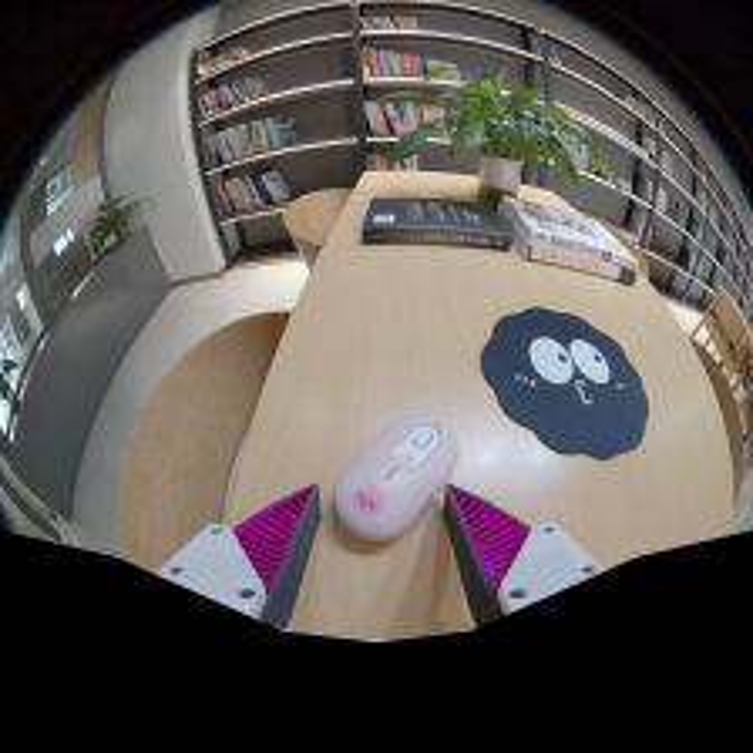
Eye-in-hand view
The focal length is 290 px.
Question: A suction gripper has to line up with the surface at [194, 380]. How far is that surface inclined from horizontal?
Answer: 70 degrees.

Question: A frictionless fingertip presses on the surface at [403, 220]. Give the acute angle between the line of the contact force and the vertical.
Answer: 1 degree.

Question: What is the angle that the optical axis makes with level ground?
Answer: 51 degrees.

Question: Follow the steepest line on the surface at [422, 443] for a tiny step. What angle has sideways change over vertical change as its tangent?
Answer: 78 degrees.

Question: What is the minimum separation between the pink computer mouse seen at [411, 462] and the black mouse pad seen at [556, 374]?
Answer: 2.8 inches.

